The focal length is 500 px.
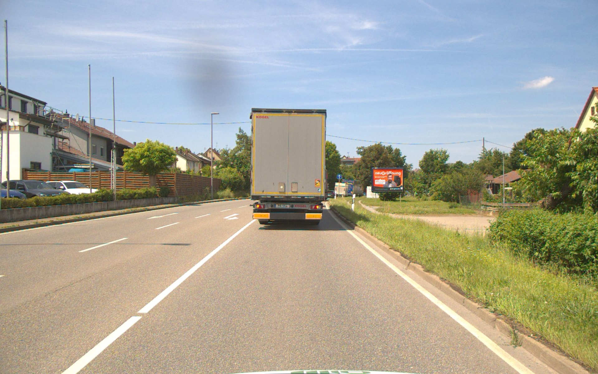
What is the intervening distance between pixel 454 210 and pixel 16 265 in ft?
113

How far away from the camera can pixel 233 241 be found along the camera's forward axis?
13.8m

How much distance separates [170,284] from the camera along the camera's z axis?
7.77m

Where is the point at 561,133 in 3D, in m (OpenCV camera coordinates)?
(7.22, -1.35, 14.11)

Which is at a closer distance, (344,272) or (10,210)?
(344,272)

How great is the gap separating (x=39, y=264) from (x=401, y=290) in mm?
6727

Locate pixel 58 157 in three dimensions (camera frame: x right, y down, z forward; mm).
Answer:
(-24134, -2436, 49400)

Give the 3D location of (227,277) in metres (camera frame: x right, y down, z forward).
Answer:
(-1.29, 1.49, 8.46)

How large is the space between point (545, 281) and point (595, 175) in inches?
247

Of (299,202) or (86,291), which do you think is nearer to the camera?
(86,291)

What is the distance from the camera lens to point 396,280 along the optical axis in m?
8.21

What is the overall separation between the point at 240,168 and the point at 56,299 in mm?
59167

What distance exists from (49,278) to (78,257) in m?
2.38

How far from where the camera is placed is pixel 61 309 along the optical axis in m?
6.16

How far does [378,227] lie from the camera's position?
16002mm

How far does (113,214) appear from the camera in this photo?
78.1 feet

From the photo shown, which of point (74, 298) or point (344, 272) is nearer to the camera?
point (74, 298)

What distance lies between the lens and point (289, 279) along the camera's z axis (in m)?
8.30

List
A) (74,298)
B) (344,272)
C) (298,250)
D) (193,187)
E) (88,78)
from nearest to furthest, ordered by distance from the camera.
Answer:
(74,298) < (344,272) < (298,250) < (88,78) < (193,187)

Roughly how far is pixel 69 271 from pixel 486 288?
6.83 metres

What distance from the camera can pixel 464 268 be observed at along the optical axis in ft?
25.7

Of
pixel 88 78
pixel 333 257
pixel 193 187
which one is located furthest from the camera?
pixel 193 187

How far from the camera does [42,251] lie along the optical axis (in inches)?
448
